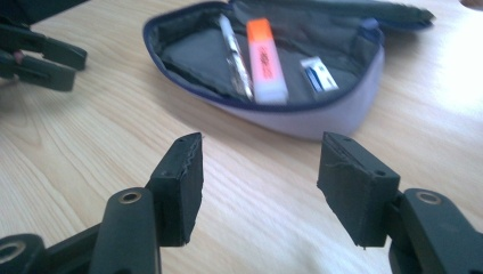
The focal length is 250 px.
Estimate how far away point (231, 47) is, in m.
0.260
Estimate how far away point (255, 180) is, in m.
0.167
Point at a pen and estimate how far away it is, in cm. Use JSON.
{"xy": [240, 77], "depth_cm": 22.7}
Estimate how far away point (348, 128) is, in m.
0.171
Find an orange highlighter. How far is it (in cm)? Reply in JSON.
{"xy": [270, 90], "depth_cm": 18.7}
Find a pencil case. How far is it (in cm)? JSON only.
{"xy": [329, 31], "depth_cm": 23.0}
